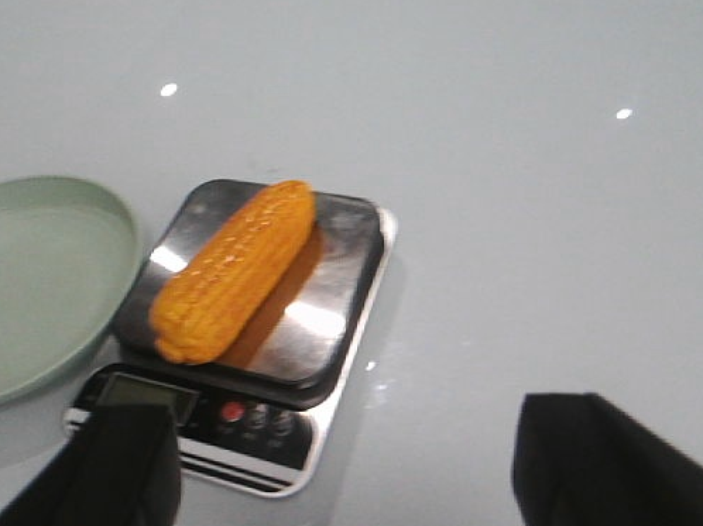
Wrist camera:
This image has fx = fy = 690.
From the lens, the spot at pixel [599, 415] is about 10.4 cm away.
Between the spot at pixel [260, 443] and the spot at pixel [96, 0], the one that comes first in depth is the spot at pixel [260, 443].
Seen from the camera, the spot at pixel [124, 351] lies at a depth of 40.4 cm.
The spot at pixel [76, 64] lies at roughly 67.4 cm from the camera.
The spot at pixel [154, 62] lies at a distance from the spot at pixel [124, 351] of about 35.5 cm.
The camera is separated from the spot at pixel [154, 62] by 65.7 cm.
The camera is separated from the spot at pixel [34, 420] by 41.1 cm.
